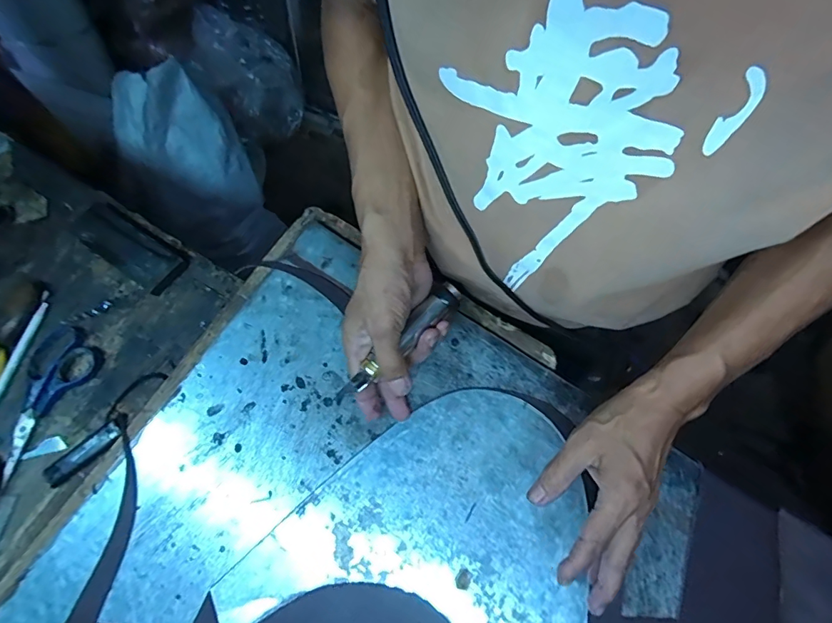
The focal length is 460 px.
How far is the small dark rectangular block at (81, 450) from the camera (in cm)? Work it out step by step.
Edge pixels: (46, 482), (119, 427)
Real size ~ 9.1 cm
Size in the image = sqrt((119 - 46)**2 + (482 - 427)**2) = 91 px
Distance from the camera = focal length * real size / size in the image = 460 * 9.1 / 91 = 46.0 cm
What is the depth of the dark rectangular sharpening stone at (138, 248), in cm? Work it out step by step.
Edge pixels: (83, 213), (176, 279)
Real size ~ 13.4 cm
Size in the image = sqrt((176 - 83)**2 + (279 - 213)**2) = 114 px
Distance from the camera = focal length * real size / size in the image = 460 * 13.4 / 114 = 54.1 cm
